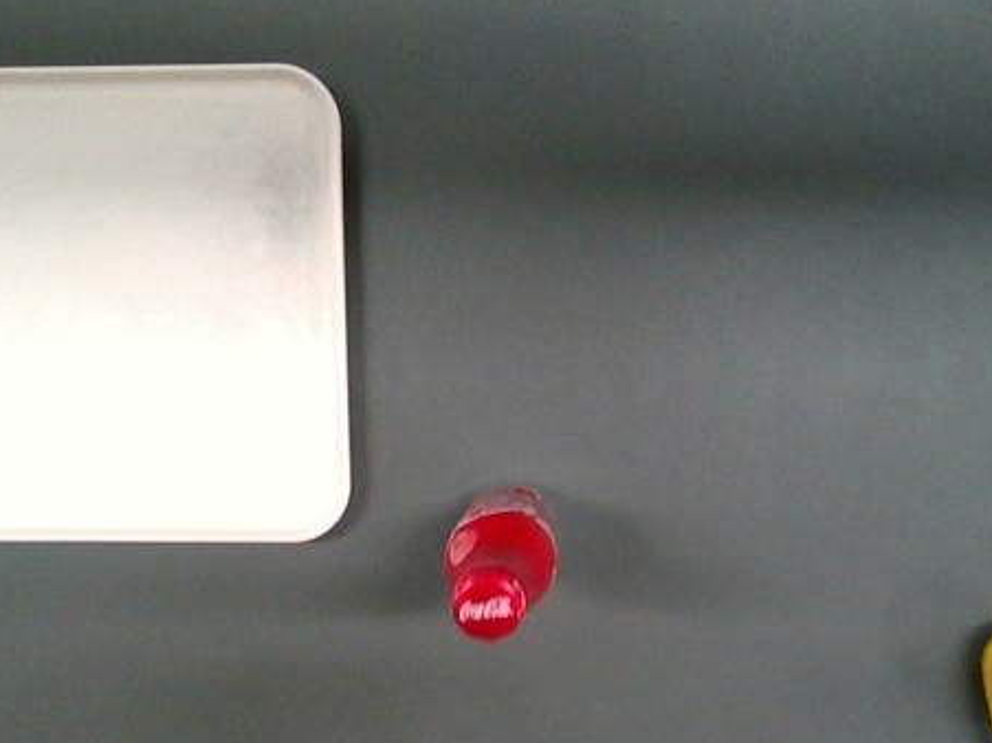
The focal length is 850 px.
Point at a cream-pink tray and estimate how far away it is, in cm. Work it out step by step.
Position in the image: (69, 289)
Opposite edges: (78, 69), (78, 541)
Span in the image = 541 − 69 = 472 px
Real span ≈ 27.1 cm
Distance = focal length × real span / span in the image = 850 × 27.1 / 472 = 48.8 cm
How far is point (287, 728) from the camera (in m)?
0.52
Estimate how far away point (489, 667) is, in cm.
51.4
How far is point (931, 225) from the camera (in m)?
0.48
